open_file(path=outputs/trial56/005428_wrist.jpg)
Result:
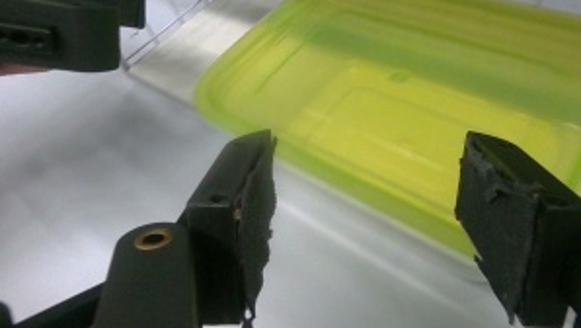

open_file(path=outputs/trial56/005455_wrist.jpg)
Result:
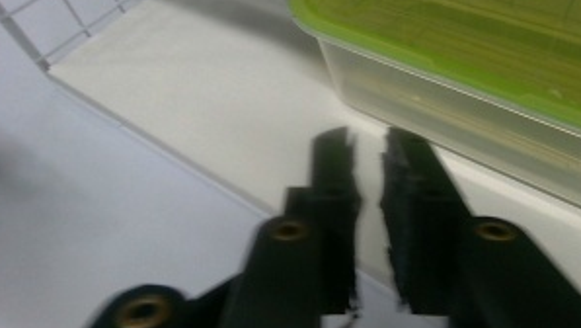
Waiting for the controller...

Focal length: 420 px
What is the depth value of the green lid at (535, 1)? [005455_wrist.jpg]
Roughly 7.5 inches
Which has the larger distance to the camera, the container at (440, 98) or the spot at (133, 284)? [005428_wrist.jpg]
The container at (440, 98)
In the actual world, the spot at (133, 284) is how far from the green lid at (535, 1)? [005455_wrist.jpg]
Roughly 8.5 inches
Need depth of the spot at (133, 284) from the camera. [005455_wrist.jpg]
Roughly 6.5 inches
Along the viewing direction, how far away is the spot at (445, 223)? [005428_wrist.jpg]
Roughly 6.7 inches
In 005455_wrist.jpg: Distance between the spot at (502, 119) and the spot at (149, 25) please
Roughly 7.4 inches
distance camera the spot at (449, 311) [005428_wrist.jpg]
Roughly 6.4 inches
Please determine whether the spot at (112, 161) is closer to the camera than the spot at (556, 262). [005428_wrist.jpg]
No
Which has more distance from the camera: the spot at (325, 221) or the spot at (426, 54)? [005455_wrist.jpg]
The spot at (426, 54)
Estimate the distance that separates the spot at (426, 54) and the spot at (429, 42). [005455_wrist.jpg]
Roughly 3.1 inches
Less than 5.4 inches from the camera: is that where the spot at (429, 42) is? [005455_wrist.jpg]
No
